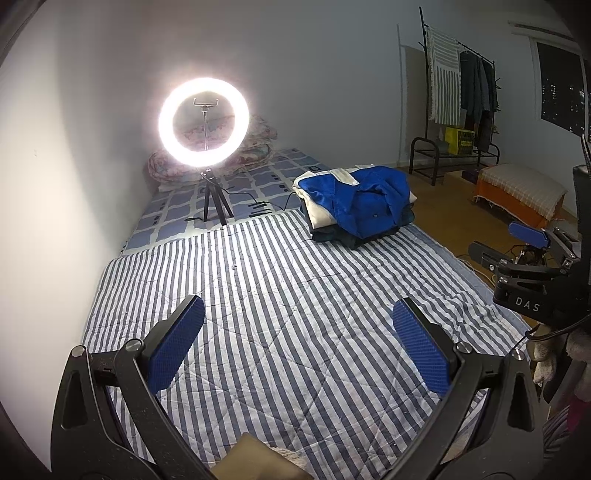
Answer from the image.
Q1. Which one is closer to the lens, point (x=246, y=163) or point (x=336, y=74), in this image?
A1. point (x=246, y=163)

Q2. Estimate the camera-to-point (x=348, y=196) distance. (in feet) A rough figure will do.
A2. 2

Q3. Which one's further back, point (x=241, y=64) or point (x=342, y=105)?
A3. point (x=342, y=105)

